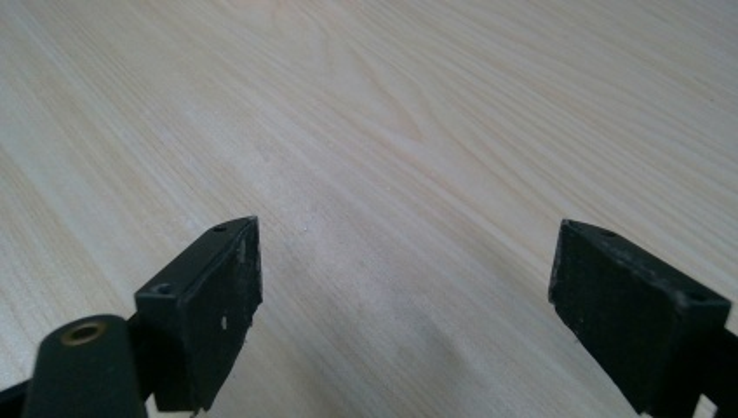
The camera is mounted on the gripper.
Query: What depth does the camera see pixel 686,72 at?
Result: 9.0 in.
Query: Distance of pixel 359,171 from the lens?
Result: 6.1 in.
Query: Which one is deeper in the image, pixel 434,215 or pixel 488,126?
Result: Pixel 488,126.
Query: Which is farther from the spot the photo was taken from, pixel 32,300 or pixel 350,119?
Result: Pixel 350,119.
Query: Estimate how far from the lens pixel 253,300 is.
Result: 3.5 in.
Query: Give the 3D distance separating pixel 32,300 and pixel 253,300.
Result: 3.1 in.
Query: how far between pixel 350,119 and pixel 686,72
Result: 8.4 in.
